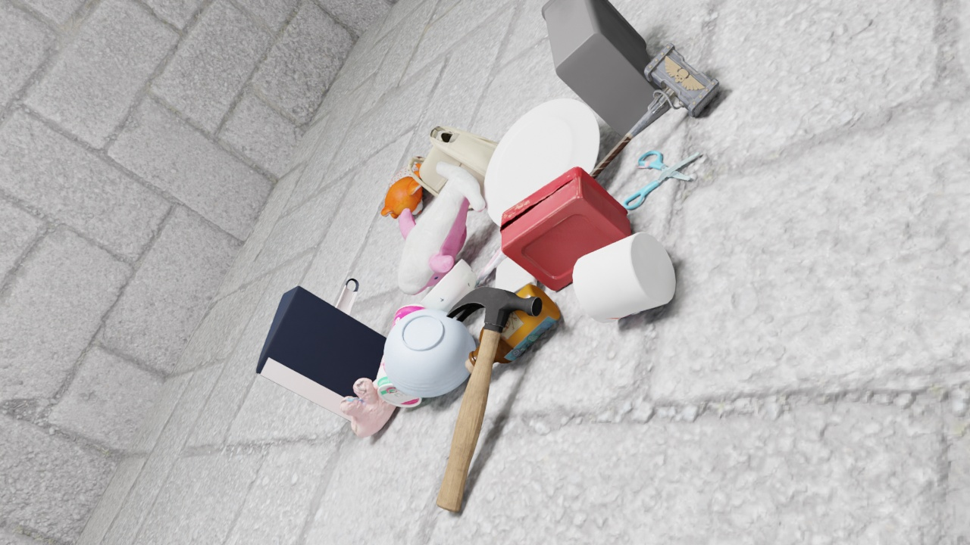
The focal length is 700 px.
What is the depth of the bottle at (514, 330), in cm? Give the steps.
Edge pixels: (471, 371), (547, 295)
Real span ≈ 15.8 cm
Apparent span = √((547 − 471)² + (371 − 295)²) = 107 px
Depth = focal length × real span / apparent span = 700 × 15.8 / 107 = 103.4 cm
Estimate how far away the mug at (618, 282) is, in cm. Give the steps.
Edge pixels: (574, 293), (671, 261)
Real span ≈ 12.9 cm
Apparent span = √((671 − 574)² + (293 − 261)²) = 102 px
Depth = focal length × real span / apparent span = 700 × 12.9 / 102 = 88.5 cm
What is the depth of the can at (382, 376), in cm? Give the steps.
Edge pixels: (401, 307), (398, 407)
Real span ≈ 17.2 cm
Apparent span = √((401 − 398)² + (407 − 307)²) = 100 px
Depth = focal length × real span / apparent span = 700 × 17.2 / 100 = 120.4 cm
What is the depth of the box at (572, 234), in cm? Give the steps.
Edge pixels: (516, 264), (607, 192)
Real span ≈ 16.8 cm
Apparent span = √((607 − 516)² + (264 − 192)²) = 116 px
Depth = focal length × real span / apparent span = 700 × 16.8 / 116 = 101.4 cm
